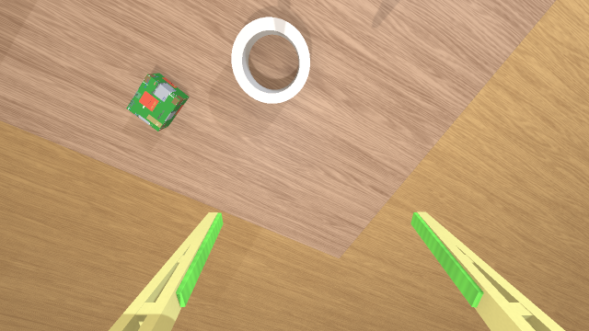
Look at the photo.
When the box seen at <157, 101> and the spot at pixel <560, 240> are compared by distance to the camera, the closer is the box seen at <157, 101>.
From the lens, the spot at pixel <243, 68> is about 300mm away.
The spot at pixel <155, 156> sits 401mm from the camera.
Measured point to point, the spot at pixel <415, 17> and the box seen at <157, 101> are 389mm apart.
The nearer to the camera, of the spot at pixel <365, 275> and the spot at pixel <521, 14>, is the spot at pixel <521, 14>.
